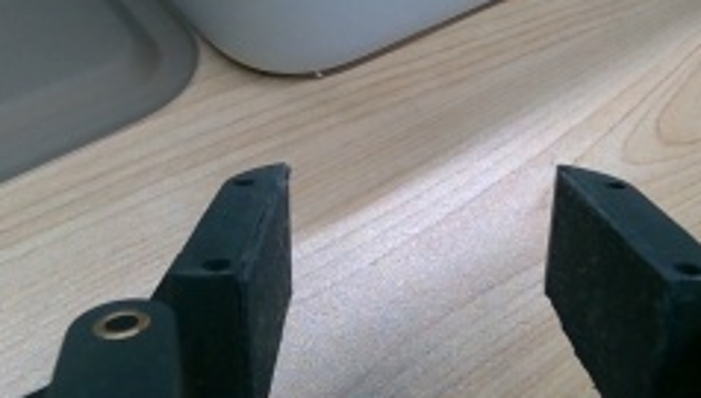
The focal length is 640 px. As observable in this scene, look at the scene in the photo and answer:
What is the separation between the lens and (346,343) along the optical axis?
13.2cm

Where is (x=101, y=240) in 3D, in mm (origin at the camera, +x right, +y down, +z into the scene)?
(-55, 9, 142)

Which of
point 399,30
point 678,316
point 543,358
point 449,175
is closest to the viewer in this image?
point 678,316

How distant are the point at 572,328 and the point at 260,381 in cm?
4.7

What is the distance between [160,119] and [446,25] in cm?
9.3

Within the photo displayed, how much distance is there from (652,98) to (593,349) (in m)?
0.123

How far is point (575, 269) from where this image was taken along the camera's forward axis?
9.3cm

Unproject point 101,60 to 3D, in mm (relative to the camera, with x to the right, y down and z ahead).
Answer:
(-68, -38, 174)

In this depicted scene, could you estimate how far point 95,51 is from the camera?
6.93 inches

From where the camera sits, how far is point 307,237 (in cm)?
14.7

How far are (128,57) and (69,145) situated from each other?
0.108 ft

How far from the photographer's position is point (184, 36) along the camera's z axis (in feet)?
0.603

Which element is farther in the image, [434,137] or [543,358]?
[434,137]

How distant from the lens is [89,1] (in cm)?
18.9

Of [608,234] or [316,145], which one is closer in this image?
[608,234]

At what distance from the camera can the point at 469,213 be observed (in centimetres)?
15.5

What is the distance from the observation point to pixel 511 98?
0.181m

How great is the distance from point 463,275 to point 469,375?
0.077 ft

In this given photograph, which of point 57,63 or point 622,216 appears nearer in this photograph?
point 622,216

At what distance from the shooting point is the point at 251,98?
0.172 m

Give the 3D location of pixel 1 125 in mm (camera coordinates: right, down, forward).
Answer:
(-86, -18, 158)

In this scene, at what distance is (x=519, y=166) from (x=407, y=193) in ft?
0.104

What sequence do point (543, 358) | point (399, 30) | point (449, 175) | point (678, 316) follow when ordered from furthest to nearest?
point (399, 30)
point (449, 175)
point (543, 358)
point (678, 316)
